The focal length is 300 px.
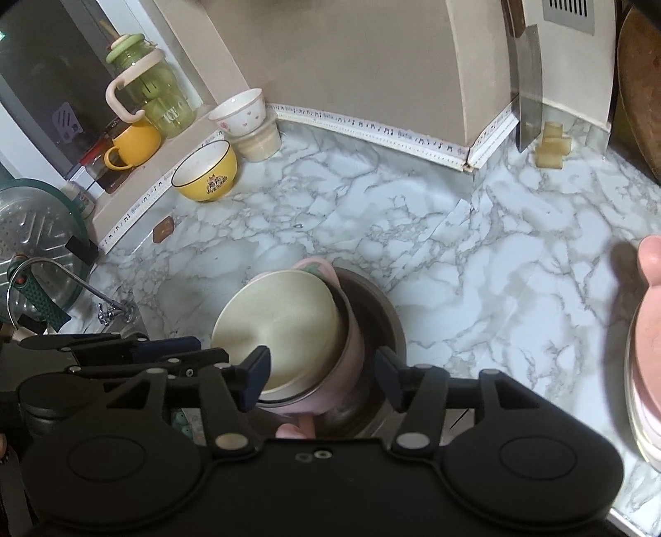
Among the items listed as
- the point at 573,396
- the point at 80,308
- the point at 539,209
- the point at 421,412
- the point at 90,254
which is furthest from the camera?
the point at 80,308

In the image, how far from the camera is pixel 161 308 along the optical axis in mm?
439

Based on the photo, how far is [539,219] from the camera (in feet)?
0.992

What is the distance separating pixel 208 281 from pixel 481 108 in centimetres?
42.8

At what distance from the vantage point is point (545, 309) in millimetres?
251

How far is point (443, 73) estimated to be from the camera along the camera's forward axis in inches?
9.40

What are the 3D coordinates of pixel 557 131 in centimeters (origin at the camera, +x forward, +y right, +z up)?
(31.9, 34.9, 22.1)

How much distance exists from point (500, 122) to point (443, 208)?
15.2cm

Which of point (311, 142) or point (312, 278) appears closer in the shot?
point (312, 278)

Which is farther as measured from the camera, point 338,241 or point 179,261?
point 179,261

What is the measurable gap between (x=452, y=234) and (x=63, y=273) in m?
0.677

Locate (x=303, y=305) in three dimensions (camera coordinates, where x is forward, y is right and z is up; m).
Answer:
(0.249, -0.016, -0.020)

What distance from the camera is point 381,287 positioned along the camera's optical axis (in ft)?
1.083

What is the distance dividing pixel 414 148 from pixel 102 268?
24.31 inches

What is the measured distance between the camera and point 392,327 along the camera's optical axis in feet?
0.795

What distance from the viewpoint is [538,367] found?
0.745 feet

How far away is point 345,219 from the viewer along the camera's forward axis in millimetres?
401

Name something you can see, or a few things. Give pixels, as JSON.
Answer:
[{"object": "cream bowl", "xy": [281, 330]}]
